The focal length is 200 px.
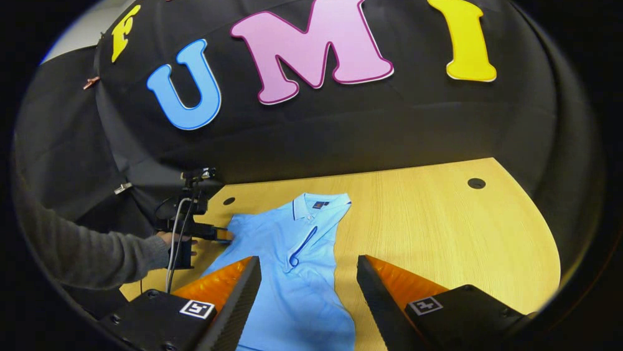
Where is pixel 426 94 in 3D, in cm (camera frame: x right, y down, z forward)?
(30.1, -23.5, 41.6)

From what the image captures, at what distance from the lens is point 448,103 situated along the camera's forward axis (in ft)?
1.355

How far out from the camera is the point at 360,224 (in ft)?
1.420

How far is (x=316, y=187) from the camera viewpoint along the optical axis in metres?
0.639

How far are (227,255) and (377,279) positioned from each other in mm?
452

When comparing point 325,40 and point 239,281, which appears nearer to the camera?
point 239,281

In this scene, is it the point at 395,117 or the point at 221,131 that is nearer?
the point at 395,117

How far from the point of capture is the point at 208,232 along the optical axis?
42.1cm

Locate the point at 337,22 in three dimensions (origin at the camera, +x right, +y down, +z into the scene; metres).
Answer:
(0.065, -0.410, 0.337)

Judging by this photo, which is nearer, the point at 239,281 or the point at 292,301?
the point at 239,281

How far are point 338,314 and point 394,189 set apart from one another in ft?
1.258

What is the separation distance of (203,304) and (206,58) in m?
0.636

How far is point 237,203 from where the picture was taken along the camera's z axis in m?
0.685

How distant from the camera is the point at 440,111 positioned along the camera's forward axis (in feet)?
1.435

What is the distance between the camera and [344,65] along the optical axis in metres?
0.415

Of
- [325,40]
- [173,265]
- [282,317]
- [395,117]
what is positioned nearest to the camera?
[282,317]

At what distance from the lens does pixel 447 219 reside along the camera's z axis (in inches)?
13.76

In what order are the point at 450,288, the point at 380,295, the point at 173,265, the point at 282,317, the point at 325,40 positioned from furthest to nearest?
the point at 325,40 → the point at 173,265 → the point at 282,317 → the point at 450,288 → the point at 380,295

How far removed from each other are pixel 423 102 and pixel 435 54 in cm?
15.8

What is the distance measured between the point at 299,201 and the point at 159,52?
2.493ft

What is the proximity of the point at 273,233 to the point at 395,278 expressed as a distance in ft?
1.410

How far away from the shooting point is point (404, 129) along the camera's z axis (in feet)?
1.646

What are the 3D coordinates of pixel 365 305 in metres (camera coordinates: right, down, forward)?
(0.089, 0.236, 0.248)
